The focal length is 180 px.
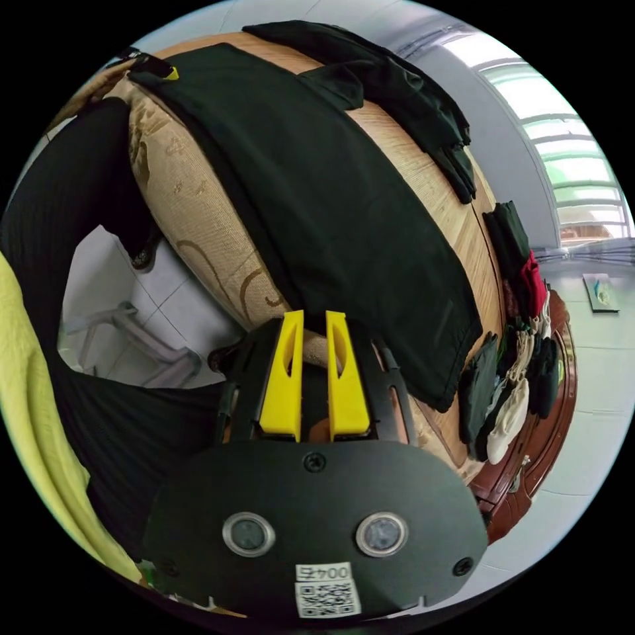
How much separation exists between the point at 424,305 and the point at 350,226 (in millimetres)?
200

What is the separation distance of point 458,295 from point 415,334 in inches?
8.67

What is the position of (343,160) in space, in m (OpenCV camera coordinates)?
(0.041, -0.262, 0.231)

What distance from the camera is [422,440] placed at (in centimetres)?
39.2

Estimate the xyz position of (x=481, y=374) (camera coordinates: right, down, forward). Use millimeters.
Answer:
(586, 187, 492)

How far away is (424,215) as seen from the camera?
1.083 ft

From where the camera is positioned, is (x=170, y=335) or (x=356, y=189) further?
(x=170, y=335)

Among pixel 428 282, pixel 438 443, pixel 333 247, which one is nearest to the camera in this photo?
pixel 333 247

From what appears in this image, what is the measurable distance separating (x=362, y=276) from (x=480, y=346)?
0.671 m

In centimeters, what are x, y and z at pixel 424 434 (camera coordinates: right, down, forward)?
(28.2, 29.6, 38.9)

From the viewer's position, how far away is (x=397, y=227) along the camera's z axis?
0.928 ft

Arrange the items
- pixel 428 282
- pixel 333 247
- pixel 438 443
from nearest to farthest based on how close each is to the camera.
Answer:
pixel 333 247
pixel 428 282
pixel 438 443

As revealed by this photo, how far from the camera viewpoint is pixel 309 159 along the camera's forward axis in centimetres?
20.2

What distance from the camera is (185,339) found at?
627mm

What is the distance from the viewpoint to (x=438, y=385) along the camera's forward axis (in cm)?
35.2

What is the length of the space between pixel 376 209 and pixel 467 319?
0.404 metres

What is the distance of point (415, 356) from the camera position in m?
0.302

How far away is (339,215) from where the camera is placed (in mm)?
227

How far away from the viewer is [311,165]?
0.205 m

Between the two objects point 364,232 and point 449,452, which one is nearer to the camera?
point 364,232

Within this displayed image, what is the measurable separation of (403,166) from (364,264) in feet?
1.129

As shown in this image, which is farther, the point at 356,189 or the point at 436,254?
the point at 436,254

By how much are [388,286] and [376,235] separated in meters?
0.080
